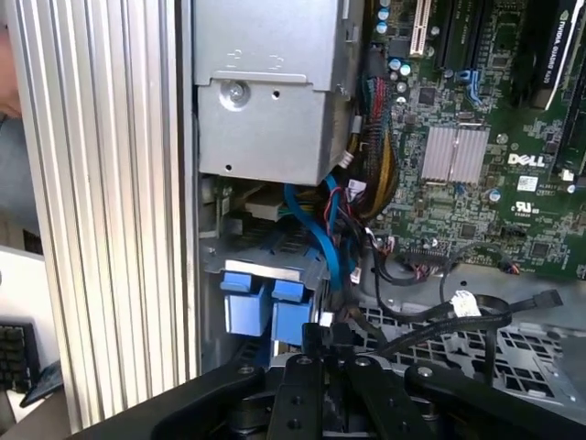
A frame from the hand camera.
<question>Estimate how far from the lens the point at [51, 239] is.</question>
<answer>about 44.2 cm</answer>
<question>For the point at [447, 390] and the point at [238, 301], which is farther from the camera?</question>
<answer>the point at [238, 301]</answer>
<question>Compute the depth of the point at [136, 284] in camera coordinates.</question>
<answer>about 43.1 cm</answer>
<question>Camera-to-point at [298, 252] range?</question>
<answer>about 23.3 cm</answer>
